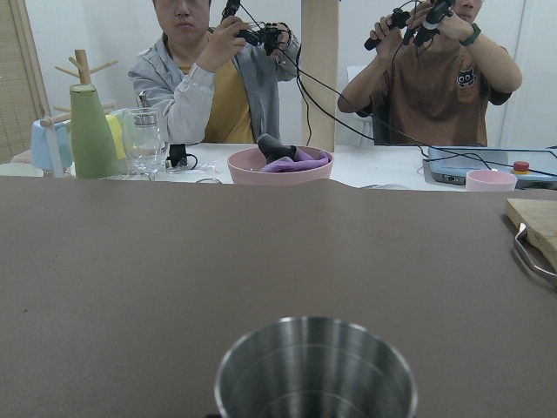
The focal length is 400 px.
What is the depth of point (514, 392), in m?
0.234
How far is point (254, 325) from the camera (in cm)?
29.5
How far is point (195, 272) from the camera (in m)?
0.367
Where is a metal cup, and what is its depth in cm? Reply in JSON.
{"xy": [298, 367], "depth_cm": 11.9}
